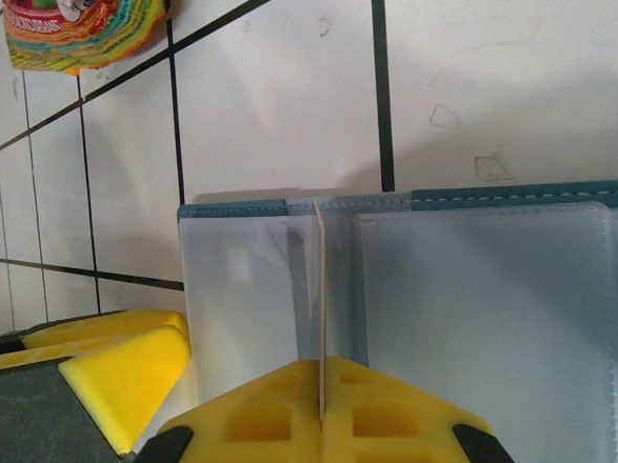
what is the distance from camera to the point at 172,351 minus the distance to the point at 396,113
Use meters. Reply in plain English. Depth-wise, the point at 172,351 exceeds the point at 396,113 by 0.041m.
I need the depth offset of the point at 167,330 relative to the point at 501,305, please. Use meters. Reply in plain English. Relative to the camera, the point at 167,330 is deeper than the point at 501,305 by 0.064m.
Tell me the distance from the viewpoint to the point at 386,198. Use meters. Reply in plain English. The distance between the lens and the point at 386,198 is 0.105m.
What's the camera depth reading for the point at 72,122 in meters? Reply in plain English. The depth of the point at 72,122 is 0.249m.
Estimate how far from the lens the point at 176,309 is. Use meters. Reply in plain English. In camera coordinates, the point at 176,309 has a depth of 0.187m.
